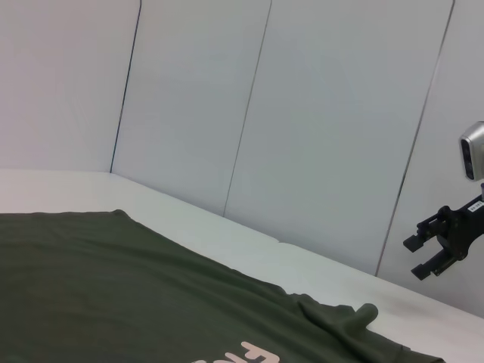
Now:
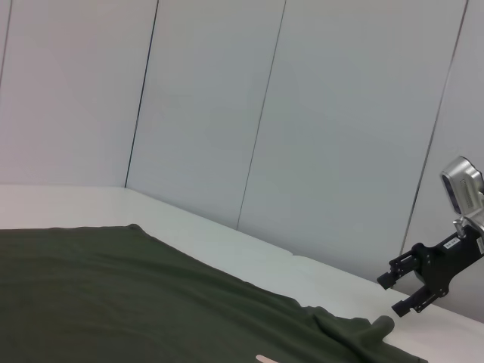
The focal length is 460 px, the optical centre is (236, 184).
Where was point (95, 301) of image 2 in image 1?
[79, 287]
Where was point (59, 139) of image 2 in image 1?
[42, 122]
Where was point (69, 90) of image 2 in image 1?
[53, 72]
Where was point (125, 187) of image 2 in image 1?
[110, 172]
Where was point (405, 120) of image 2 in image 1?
[393, 109]
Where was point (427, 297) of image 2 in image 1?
moved
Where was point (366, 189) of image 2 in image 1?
[352, 177]
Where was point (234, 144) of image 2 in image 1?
[222, 131]
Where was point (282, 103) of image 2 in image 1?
[270, 89]
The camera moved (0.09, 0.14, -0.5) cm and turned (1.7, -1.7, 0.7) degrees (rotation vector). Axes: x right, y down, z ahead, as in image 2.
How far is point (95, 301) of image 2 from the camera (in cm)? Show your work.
Same point in image 1: (79, 287)
Lens distortion: small
Corrected for the turn = (79, 287) rotated by (-1.7, 1.7, -0.7) degrees = (94, 302)
Disparity in x = 94 − 95 = -1 px, too small to triangulate
Depth by eye ≈ 55.0 cm
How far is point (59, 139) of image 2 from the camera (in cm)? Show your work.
Same point in image 1: (42, 122)
Lens distortion: small
Corrected for the turn = (42, 122) rotated by (-1.7, 1.7, -0.7) degrees = (58, 139)
Disparity in x = 58 − 59 = -1 px, too small to triangulate
Depth by eye ≈ 108.8 cm
